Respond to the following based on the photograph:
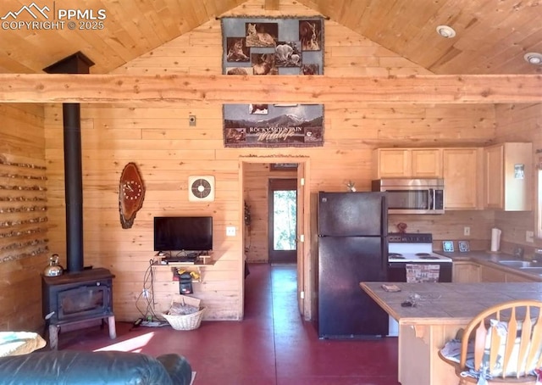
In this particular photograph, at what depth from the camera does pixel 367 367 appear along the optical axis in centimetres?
331

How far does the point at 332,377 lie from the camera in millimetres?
3117

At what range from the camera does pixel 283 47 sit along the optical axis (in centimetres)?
446

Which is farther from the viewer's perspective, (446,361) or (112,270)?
(112,270)

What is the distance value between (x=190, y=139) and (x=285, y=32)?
1.79m

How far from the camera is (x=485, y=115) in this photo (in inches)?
178

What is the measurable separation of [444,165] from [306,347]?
2.64 metres

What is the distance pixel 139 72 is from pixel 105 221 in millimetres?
1924

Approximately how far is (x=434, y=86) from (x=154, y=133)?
322 cm

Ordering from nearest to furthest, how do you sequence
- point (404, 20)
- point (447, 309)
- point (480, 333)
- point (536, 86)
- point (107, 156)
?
point (480, 333)
point (447, 309)
point (536, 86)
point (404, 20)
point (107, 156)

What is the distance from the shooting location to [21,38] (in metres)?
3.15

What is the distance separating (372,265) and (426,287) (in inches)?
49.2

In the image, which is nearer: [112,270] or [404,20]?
[404,20]

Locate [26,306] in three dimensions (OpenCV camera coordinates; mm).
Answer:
(-2718, 1267, 3965)

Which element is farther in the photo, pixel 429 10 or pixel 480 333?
pixel 429 10

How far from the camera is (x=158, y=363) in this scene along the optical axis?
1.51 metres

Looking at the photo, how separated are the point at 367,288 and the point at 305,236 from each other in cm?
192

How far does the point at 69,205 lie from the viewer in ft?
12.9

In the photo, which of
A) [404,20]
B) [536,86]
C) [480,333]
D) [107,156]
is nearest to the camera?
[480,333]

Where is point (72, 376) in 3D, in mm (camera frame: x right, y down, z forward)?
(-766, 707, 1375)

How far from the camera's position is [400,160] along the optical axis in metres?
4.27

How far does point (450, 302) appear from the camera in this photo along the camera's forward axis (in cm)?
234

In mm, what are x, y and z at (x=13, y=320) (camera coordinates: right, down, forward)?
(-2705, 1341, 3750)
